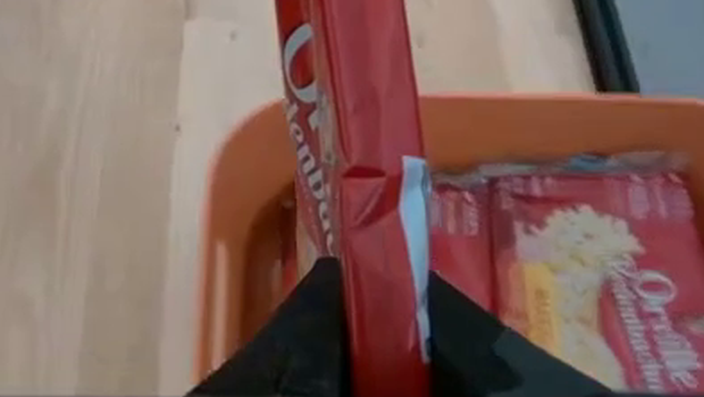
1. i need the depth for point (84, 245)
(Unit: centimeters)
Maybe 34.5 centimeters.
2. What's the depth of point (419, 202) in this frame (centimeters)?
Looks like 7.4 centimeters.
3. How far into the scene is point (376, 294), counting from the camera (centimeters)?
Point (376, 294) sits about 7.1 centimeters away.
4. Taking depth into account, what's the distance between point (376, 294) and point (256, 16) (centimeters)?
Roughly 38.5 centimeters.
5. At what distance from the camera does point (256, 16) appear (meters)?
I'd estimate 0.420 meters.
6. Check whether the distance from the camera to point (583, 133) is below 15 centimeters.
No.
